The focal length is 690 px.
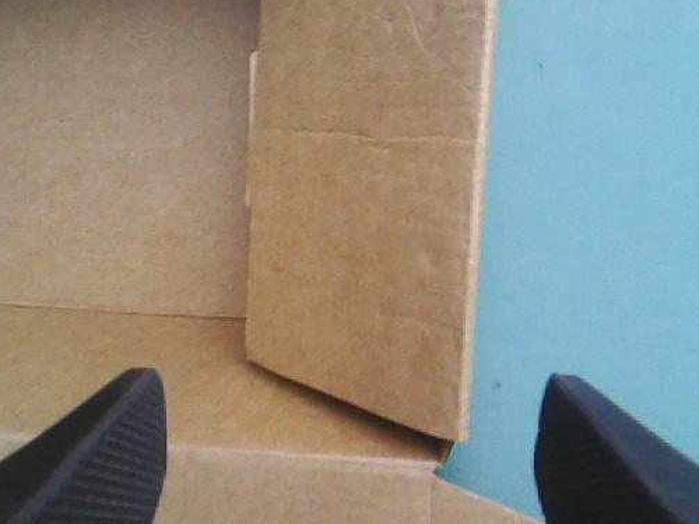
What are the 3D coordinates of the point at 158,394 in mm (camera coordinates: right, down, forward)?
(-32, 22, 117)

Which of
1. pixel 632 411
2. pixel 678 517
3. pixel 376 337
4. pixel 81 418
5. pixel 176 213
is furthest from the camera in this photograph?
pixel 176 213

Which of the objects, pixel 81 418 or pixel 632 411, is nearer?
pixel 81 418

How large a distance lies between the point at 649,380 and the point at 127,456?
0.818 feet

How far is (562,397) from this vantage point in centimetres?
11.0

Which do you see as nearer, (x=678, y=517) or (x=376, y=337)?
(x=678, y=517)

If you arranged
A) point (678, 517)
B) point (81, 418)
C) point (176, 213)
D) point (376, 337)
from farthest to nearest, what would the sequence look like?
point (176, 213) → point (376, 337) → point (81, 418) → point (678, 517)

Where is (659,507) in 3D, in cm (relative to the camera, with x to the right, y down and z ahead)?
(3.6, 2.8, 8.2)

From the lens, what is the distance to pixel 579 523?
10.5 centimetres

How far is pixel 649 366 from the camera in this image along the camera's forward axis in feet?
0.974

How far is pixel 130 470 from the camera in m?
0.105

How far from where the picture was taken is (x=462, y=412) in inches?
7.90

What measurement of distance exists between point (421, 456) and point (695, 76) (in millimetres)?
261

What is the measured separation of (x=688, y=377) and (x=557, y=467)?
0.211 metres

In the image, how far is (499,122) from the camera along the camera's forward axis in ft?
1.159

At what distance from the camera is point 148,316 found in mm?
329

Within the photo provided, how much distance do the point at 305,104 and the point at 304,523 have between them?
0.139 m

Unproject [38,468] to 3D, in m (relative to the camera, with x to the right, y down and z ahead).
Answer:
(-0.038, 0.025, 0.086)

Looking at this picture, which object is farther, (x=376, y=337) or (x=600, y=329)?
(x=600, y=329)

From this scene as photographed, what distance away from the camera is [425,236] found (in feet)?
0.687

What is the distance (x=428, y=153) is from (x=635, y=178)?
169 millimetres

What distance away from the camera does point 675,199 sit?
32.7 cm

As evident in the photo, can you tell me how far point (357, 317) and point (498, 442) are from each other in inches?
3.99
